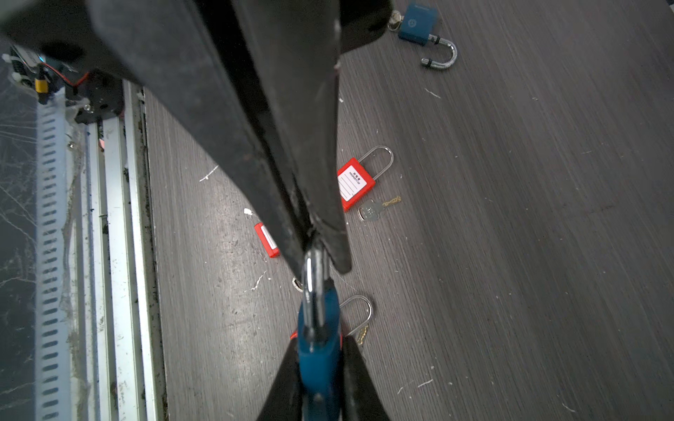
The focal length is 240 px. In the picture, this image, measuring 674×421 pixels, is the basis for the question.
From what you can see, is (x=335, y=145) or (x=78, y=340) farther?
(x=78, y=340)

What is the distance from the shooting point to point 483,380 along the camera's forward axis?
0.780 feet

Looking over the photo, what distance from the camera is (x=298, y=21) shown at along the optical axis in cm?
4.8

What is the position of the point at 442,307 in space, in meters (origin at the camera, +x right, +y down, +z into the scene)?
(0.129, 0.096, 0.252)

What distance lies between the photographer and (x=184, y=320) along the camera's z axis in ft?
0.869

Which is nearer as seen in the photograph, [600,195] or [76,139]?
[600,195]

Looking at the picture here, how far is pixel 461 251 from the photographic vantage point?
26.3 cm

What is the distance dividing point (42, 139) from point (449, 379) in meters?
0.565

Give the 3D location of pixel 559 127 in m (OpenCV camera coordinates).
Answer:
(0.287, -0.096, 0.285)

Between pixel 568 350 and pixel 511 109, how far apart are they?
25.6cm

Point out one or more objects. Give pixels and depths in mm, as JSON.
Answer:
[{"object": "white label", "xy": [350, 188], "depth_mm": 262}, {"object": "key", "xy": [370, 211], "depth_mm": 276}, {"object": "table", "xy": [511, 218], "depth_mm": 267}, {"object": "red padlock", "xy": [356, 165], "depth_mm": 267}]

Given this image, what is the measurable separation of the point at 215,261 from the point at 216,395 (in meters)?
0.131

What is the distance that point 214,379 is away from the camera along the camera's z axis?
251 millimetres

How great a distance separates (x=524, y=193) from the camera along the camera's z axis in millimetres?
271

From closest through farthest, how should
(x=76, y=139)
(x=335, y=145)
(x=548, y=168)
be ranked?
(x=335, y=145) → (x=548, y=168) → (x=76, y=139)

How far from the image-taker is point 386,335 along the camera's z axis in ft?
0.819

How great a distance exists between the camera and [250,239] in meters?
0.278

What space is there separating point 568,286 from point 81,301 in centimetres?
53.9
